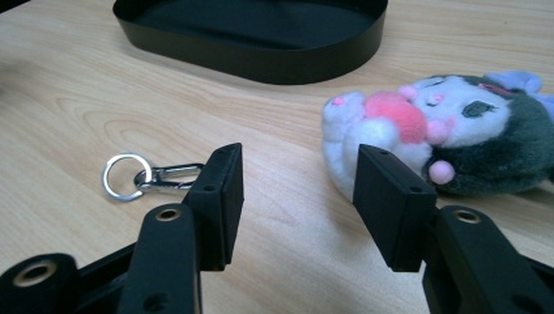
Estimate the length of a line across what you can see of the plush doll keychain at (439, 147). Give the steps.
Actual span ≈ 6.1 cm
Endpoints: (435, 75), (442, 190)
Span in the image = √((442 - 435)² + (190 - 75)²) = 115 px
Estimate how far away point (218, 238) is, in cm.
7.6
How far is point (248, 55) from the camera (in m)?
0.218
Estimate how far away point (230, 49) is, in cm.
22.4
